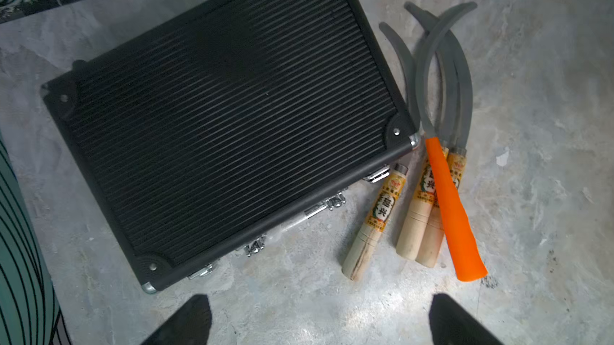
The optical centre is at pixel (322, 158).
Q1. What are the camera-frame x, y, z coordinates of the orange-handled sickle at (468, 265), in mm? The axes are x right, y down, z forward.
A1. [155, 97, 250]

